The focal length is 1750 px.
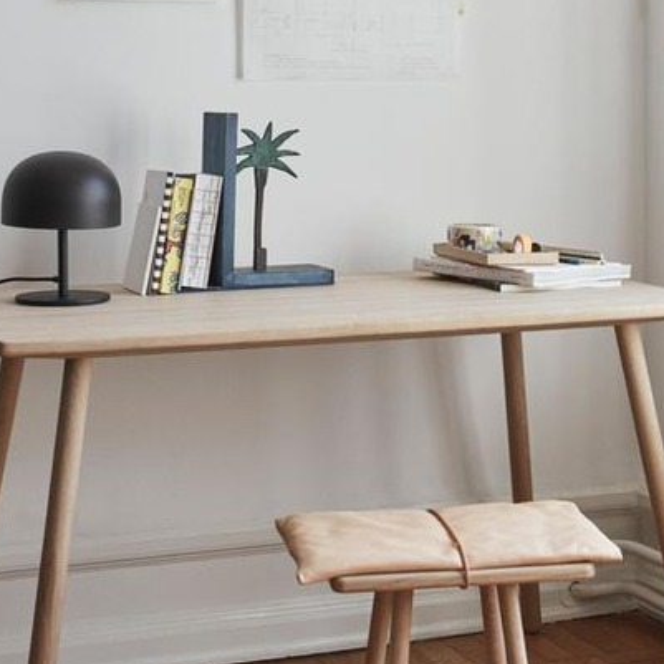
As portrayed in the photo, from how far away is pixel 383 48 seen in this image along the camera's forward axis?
345cm

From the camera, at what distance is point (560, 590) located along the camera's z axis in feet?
12.2

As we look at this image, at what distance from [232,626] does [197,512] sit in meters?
0.23

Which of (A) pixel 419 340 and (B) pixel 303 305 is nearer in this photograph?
(B) pixel 303 305

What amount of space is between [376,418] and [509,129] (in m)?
0.65

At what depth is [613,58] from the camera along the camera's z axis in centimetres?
366

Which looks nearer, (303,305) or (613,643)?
(303,305)

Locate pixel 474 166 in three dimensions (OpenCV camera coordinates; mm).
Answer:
(291, -339, 3564)

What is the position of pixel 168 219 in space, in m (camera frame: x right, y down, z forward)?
(-0.28, -0.19, 3.01)

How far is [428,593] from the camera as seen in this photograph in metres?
3.58

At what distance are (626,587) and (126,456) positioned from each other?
113 centimetres

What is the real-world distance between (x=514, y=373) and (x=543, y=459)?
1.08ft

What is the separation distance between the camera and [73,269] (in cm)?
329

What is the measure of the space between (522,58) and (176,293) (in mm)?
991

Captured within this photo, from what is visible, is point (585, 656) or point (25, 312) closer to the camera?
point (25, 312)

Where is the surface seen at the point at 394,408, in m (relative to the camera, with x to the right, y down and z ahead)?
(0.13, 0.15, 3.56)

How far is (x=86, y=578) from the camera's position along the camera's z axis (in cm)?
336

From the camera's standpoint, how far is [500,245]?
3.14 metres

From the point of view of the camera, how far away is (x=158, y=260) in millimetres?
3015

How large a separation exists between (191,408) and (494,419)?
2.13 ft

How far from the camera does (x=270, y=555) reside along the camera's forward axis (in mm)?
3473
